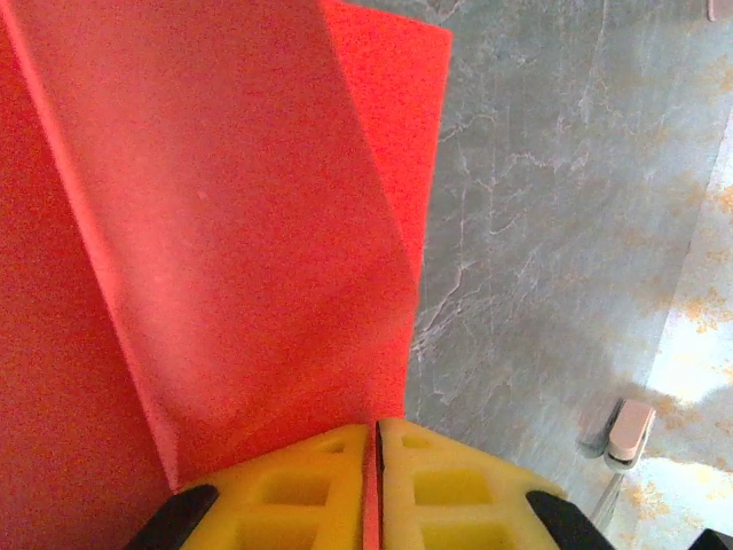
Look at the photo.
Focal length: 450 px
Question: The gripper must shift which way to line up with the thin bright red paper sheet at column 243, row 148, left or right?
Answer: left

